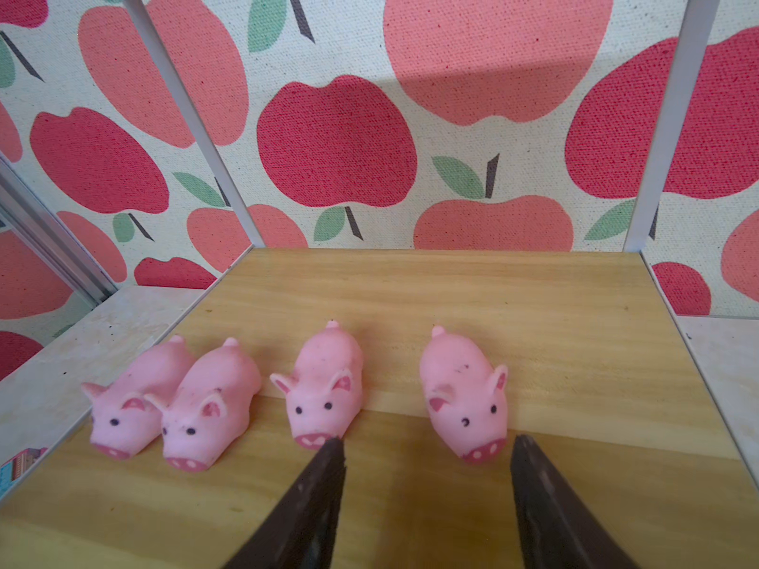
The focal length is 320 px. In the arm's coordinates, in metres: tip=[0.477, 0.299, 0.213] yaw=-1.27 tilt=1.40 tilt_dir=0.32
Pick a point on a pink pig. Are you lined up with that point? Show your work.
Pink pig: at (323, 388)
Going straight down, the gripper lands at: (436, 502)
Gap right in the picture ~ -0.041 m
Gap up in the picture ~ 0.030 m
Picture right, in the arm's axes = (cos(yaw), sin(yaw)) = (cos(-1.27), sin(-1.27)) = (0.296, -0.955)
Picture up, in the arm's axes = (-sin(yaw), cos(yaw)) = (0.955, 0.296)
Move = gap right * picture right + gap up * picture up = -0.041 * (0.296, -0.955) + 0.030 * (0.955, 0.296) = (0.017, 0.048) m
Target = tip + move = (0.477, 0.299) + (0.017, 0.048) = (0.494, 0.347) m
Distance to move = sqrt(0.017**2 + 0.048**2) = 0.051 m
Lined up (within 0.02 m)? 0.051 >= 0.02, so no
